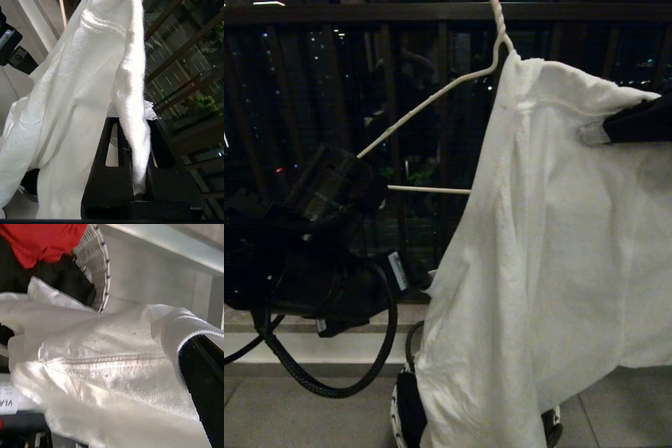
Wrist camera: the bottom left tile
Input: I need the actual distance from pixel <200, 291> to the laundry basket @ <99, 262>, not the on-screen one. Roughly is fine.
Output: 98 centimetres
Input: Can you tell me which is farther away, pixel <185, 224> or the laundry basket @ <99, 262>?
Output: Pixel <185, 224>
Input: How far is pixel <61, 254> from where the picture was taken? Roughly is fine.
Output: 55 centimetres
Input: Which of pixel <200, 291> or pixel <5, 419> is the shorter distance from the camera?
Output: Pixel <5, 419>
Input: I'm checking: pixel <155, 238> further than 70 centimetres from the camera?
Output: Yes
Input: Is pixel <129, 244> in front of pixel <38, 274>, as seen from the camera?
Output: No
